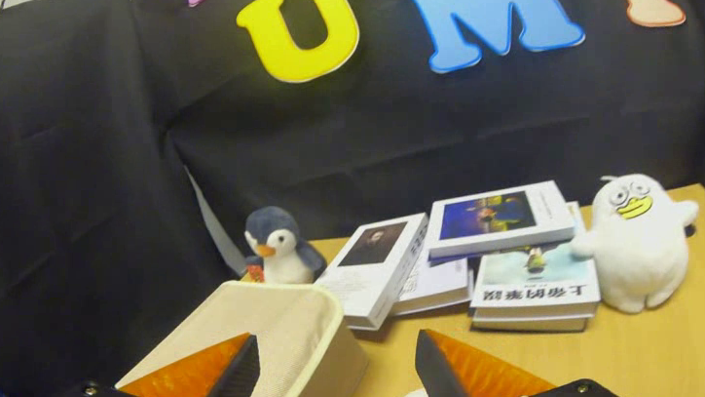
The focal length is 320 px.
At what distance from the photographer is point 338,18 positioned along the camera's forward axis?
0.66 metres

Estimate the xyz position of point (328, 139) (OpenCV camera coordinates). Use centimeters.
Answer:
(-6.3, -18.0, 84.3)

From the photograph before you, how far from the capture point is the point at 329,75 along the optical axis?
0.75 meters

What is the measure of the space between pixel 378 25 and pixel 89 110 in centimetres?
98.2

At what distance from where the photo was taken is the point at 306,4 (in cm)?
67.1

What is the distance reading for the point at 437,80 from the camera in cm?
65.6

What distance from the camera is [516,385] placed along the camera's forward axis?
83 mm

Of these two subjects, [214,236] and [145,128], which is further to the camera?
[214,236]

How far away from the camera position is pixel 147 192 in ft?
3.23

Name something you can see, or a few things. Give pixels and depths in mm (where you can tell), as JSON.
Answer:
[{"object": "white book", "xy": [378, 265], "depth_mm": 535}, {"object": "wooden table", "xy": [661, 354]}, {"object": "white duck plush", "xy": [636, 237]}, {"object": "small penguin toy", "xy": [281, 244], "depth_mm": 569}, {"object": "storage box", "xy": [292, 365]}]

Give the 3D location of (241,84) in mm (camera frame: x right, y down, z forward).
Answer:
(-326, -394, 861)

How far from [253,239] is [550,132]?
2.211 ft

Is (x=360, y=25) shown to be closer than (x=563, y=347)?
No

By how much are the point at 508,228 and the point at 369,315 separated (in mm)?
262

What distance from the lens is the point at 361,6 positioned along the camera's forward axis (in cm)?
62.8

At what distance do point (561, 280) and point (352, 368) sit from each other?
306 millimetres

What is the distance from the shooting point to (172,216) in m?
1.06

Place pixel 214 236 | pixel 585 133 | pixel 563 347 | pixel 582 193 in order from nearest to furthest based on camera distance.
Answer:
1. pixel 563 347
2. pixel 585 133
3. pixel 582 193
4. pixel 214 236
